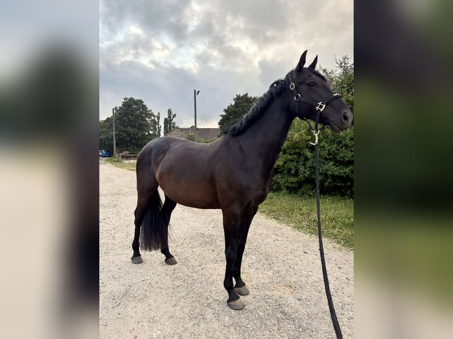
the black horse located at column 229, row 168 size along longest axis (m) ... 2.80
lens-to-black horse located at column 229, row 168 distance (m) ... 2.61
